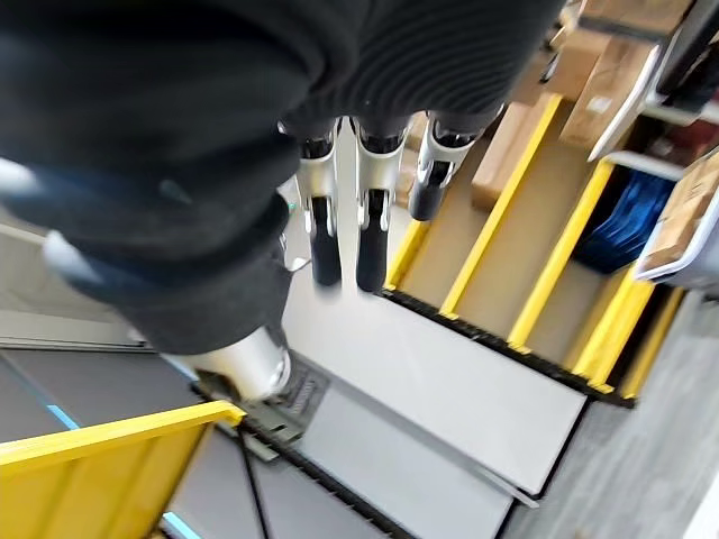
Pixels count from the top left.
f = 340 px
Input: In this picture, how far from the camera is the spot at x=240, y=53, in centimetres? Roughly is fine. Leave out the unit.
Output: 4
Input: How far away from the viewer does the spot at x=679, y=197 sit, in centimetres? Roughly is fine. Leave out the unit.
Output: 120
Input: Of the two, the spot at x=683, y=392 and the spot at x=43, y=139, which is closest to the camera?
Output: spot at x=43, y=139
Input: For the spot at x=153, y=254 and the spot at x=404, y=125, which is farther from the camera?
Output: spot at x=404, y=125
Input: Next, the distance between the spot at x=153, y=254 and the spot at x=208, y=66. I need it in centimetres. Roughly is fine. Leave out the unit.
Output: 4
